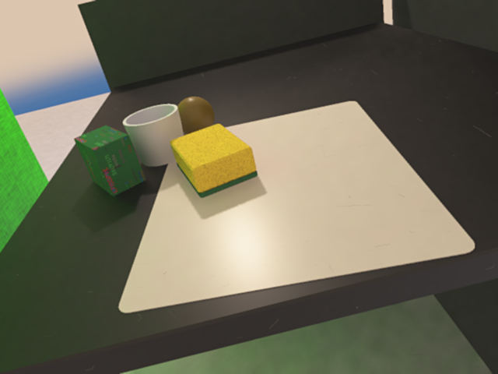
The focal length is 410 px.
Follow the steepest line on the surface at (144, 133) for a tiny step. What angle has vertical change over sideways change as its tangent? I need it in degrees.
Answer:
86
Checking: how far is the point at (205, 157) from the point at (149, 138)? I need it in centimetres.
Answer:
11
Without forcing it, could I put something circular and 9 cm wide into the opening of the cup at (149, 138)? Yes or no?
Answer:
no
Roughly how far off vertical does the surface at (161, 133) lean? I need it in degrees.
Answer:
5
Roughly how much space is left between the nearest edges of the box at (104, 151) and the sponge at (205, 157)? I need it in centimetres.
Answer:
4
